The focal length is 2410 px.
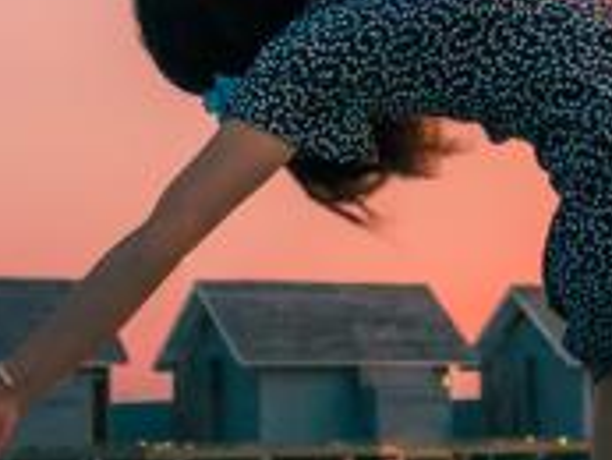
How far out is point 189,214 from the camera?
258cm

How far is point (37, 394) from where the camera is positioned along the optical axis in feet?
8.45

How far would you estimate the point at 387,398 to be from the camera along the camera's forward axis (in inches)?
1747

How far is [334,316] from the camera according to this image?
44631mm

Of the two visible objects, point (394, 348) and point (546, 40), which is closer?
point (546, 40)

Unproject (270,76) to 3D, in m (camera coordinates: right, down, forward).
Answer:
(-0.04, -0.17, 2.70)

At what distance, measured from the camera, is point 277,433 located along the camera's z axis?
4458 centimetres

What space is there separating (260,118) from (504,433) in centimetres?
4640

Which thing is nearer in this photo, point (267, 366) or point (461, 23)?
point (461, 23)

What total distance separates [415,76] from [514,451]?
44.0 meters

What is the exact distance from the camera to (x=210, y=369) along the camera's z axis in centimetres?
4652

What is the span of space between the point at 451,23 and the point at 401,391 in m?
42.0

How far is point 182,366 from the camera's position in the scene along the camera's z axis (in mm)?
47678

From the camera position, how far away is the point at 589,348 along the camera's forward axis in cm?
275

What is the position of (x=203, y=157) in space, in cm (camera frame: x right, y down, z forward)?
(-11, -8, 265)

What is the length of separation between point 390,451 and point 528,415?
525 cm

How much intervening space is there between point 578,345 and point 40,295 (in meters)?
41.5

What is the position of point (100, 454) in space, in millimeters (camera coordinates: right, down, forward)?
(-3659, 4029, 44010)

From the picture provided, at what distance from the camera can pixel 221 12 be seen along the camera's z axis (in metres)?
2.94

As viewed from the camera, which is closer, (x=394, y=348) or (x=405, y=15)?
(x=405, y=15)

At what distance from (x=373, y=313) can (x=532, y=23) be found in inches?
1666
